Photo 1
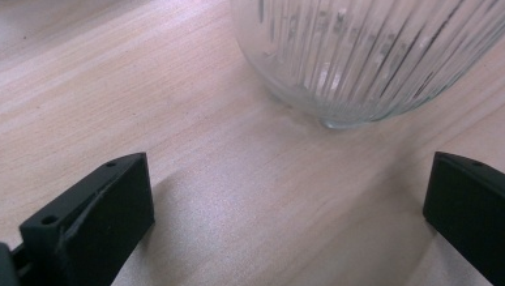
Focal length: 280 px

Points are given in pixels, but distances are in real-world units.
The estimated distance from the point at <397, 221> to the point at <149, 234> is 8.6 cm.
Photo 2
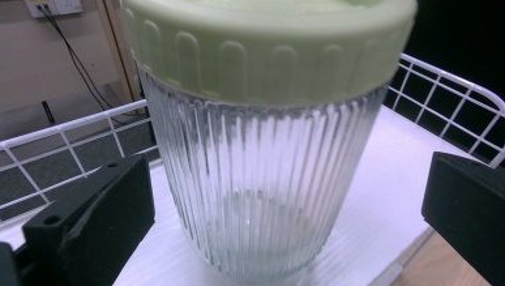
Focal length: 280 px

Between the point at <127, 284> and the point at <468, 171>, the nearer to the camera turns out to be the point at <468, 171>.
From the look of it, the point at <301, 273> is 15.4 cm from the camera.
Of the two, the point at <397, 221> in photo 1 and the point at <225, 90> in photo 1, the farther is the point at <225, 90> in photo 1.
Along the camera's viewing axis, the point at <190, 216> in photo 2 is 10.9 cm out.
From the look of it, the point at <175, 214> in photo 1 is 9.9 cm from the camera.
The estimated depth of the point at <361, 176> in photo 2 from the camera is 21.0 cm.
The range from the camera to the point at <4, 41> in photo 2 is 110.3 cm.
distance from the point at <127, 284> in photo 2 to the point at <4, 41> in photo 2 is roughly 137.9 cm
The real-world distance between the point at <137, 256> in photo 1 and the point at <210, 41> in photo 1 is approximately 9.6 cm.
